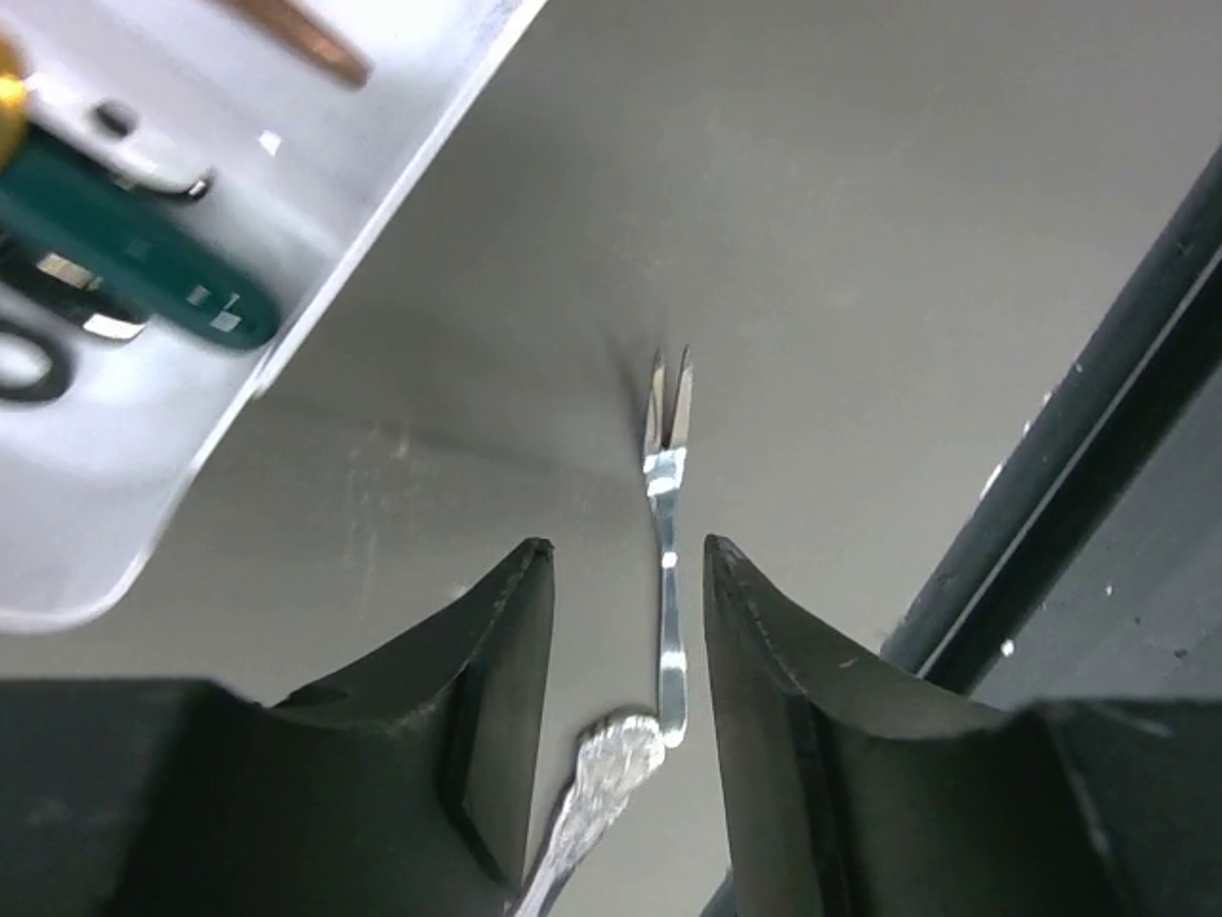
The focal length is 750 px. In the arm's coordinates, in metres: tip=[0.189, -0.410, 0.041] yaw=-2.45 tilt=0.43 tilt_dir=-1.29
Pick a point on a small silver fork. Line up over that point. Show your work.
Small silver fork: pixel (663, 447)
Where the gripper would land: (606, 492)
Offset right in the picture ~ 0.013 m
Offset up in the picture ~ 0.010 m
Picture right, in the arm's axes = (cos(yaw), sin(yaw)) = (cos(-2.45), sin(-2.45)) = (-0.770, -0.638)
Picture up, in the arm's axes = (-sin(yaw), cos(yaw)) = (0.638, -0.770)
Move = offset right * picture right + offset up * picture up = 0.013 * (-0.770, -0.638) + 0.010 * (0.638, -0.770) = (-0.004, -0.016) m
New position = tip + move = (0.189, -0.410) + (-0.004, -0.016) = (0.185, -0.426) m
Distance to move = sqrt((-0.004)**2 + (-0.016)**2) = 0.016 m
Already lined up (within 0.02 m)? 0.016 < 0.02, so yes
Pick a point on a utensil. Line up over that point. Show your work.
Utensil: pixel (621, 753)
Where the gripper would land: (606, 492)
Offset right in the picture ~ 0.002 m
Offset up in the picture ~ -0.090 m
Picture right, in the arm's axes = (cos(yaw), sin(yaw)) = (cos(-2.45), sin(-2.45)) = (-0.770, -0.638)
Picture up, in the arm's axes = (-sin(yaw), cos(yaw)) = (0.638, -0.770)
Move = offset right * picture right + offset up * picture up = 0.002 * (-0.770, -0.638) + (-0.090) * (0.638, -0.770) = (-0.059, 0.068) m
New position = tip + move = (0.189, -0.410) + (-0.059, 0.068) = (0.130, -0.342) m
Distance to move = sqrt((-0.059)**2 + 0.068**2) = 0.090 m
Already lined up (within 0.02 m)? 0.090 >= 0.02, so no
